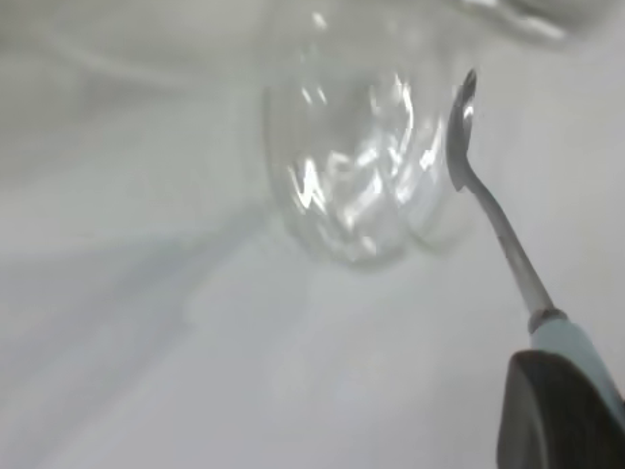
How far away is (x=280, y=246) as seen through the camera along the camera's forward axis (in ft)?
0.685

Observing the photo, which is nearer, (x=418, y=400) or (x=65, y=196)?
(x=65, y=196)

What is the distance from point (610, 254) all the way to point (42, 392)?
38.6cm

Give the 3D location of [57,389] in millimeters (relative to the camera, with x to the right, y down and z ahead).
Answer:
(-48, 30, 157)

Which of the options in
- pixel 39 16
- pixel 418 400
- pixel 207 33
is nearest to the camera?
pixel 39 16

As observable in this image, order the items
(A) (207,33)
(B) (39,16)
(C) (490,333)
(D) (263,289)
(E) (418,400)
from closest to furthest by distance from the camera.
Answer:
(B) (39,16)
(A) (207,33)
(D) (263,289)
(E) (418,400)
(C) (490,333)

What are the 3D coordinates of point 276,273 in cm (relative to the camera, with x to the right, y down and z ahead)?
(-0.9, 1.0, 20.9)

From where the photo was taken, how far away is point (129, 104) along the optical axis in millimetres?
158

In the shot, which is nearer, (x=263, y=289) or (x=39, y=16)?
(x=39, y=16)

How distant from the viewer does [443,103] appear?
0.269 metres

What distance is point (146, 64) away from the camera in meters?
0.160

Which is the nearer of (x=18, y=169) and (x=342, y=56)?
(x=18, y=169)

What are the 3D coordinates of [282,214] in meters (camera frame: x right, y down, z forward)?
(-0.008, -0.005, 0.206)

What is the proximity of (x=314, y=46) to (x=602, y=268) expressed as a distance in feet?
1.020

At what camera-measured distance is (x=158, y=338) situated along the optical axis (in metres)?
0.178

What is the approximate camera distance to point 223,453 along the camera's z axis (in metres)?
0.205

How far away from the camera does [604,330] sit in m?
0.488

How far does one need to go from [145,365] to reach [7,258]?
0.045 meters

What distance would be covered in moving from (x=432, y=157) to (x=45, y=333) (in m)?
0.154

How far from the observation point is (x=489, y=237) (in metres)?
0.323

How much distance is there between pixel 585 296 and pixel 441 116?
0.215 meters

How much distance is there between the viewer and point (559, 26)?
34.5 centimetres

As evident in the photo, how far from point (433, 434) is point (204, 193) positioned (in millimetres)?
168
